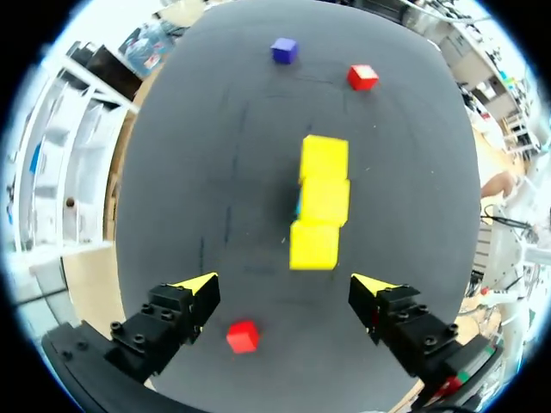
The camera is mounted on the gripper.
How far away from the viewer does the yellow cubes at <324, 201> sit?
about 11.7 cm
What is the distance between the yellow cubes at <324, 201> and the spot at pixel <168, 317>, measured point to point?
about 10.9 cm
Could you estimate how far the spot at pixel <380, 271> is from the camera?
about 20.3 cm
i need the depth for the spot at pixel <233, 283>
about 20.6 cm
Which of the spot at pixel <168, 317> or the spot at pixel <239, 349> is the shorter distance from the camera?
the spot at pixel <168, 317>
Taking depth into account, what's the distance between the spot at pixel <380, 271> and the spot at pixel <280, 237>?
about 13.9 cm
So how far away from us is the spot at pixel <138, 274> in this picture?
about 20.7 cm
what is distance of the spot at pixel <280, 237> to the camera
about 20.6 cm
